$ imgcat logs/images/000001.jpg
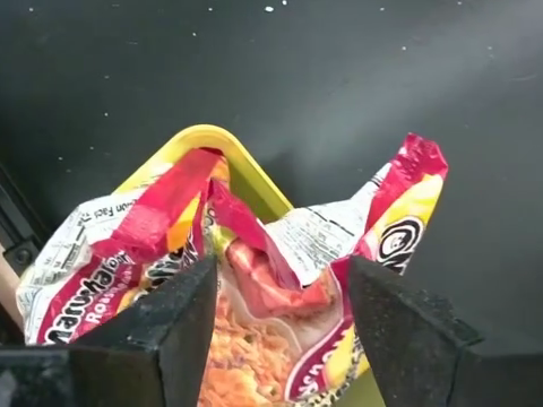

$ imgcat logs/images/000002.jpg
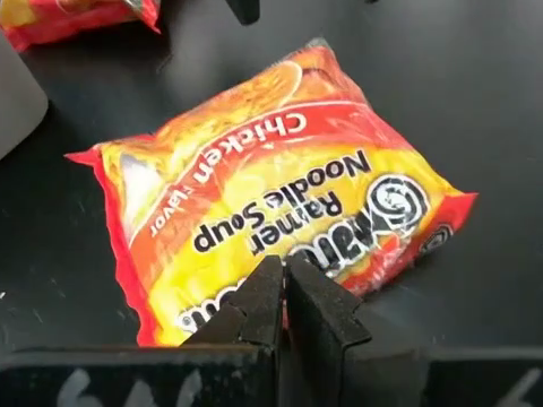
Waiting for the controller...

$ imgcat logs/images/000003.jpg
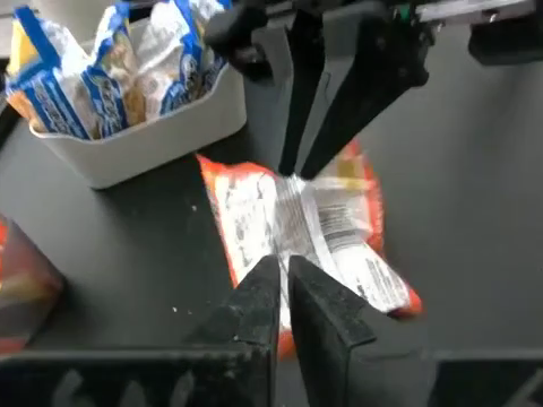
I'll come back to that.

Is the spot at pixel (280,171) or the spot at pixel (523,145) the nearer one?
The spot at pixel (280,171).

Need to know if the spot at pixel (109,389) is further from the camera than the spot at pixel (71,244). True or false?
False.

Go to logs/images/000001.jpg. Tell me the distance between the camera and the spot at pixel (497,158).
0.273 m.

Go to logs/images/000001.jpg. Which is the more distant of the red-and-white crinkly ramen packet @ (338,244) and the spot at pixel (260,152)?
The spot at pixel (260,152).

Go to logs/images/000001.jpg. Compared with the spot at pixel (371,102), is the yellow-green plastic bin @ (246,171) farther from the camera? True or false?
False.

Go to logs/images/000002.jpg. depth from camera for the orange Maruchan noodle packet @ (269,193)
0.122 m.

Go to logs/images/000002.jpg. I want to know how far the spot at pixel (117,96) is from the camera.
0.210 m.

